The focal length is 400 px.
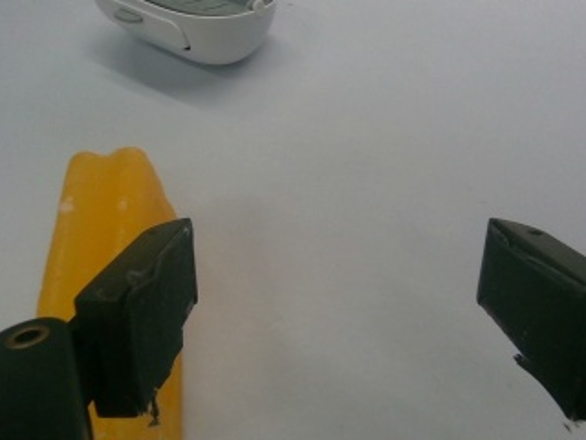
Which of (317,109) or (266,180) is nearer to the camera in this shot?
(266,180)

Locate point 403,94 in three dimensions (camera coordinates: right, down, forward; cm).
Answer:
(7.5, -8.5, 26.6)

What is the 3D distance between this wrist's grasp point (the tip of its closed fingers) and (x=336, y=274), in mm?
90

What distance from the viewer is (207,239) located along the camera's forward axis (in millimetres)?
213

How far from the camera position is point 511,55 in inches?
11.12

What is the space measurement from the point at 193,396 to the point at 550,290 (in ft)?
0.490

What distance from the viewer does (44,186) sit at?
24.0 centimetres

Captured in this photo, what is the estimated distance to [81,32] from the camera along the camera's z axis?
1.059 ft

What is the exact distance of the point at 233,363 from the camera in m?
0.179

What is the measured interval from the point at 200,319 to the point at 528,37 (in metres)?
0.305

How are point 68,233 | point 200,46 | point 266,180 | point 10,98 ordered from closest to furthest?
1. point 68,233
2. point 266,180
3. point 200,46
4. point 10,98

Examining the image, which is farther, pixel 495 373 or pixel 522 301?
pixel 495 373

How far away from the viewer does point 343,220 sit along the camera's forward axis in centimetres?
21.6

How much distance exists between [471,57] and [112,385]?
305 mm

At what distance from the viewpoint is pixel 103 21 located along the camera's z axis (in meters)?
0.330

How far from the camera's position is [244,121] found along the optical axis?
259mm

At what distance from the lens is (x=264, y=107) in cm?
26.5

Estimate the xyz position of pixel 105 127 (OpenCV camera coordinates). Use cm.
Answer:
(-12.3, -6.1, 26.3)

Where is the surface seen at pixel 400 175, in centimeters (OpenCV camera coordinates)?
(6.2, -2.6, 23.0)

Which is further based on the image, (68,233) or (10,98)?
(10,98)

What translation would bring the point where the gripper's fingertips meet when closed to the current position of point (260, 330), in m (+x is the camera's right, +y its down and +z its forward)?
(-0.027, 0.045, 0.074)

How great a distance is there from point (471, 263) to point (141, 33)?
0.808ft

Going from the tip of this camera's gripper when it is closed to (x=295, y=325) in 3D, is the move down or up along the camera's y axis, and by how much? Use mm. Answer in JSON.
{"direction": "down", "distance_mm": 43}

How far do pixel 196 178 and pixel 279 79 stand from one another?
0.098 meters

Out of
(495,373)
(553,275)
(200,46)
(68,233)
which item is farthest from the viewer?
(200,46)

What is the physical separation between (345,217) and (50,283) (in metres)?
0.140

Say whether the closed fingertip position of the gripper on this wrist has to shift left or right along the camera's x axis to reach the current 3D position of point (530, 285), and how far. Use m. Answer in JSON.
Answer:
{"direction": "right", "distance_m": 0.035}
